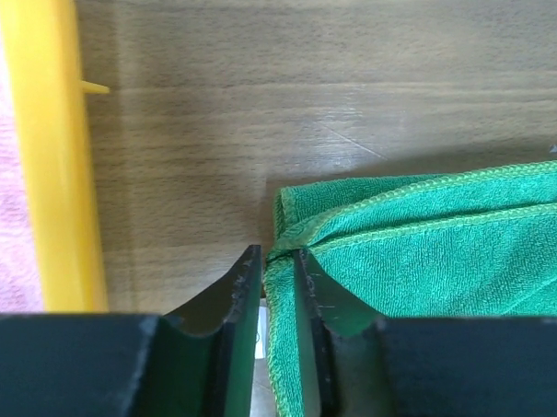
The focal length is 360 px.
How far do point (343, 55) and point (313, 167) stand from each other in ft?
0.158

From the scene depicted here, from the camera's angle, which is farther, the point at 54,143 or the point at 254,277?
the point at 254,277

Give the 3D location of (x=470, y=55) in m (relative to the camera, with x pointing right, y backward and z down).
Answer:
(0.086, -0.159, -0.068)

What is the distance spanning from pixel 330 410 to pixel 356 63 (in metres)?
0.132

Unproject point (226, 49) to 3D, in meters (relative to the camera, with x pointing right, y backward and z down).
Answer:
(-0.021, -0.142, -0.063)

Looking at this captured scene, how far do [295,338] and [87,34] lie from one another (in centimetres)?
14.8

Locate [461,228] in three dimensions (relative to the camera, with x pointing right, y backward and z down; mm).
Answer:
(83, -161, 9)

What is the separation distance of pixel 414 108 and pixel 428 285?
81mm

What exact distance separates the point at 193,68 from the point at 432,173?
0.117m

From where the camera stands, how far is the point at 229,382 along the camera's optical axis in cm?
6.7

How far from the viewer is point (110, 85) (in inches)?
5.47

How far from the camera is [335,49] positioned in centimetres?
14.9

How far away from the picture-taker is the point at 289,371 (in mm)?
161

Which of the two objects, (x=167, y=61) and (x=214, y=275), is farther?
(x=214, y=275)

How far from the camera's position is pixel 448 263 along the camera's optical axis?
0.164 m

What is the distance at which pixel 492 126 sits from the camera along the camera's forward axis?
169 millimetres

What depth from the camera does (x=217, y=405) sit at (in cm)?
6.6

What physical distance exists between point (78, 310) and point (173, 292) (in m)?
0.069

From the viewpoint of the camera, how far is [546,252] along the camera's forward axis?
6.50 inches

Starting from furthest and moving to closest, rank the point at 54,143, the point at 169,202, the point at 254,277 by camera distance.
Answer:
the point at 169,202 → the point at 254,277 → the point at 54,143

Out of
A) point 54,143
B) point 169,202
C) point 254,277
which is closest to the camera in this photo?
point 54,143

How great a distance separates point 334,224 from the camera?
0.149m

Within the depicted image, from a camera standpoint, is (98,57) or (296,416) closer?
(98,57)
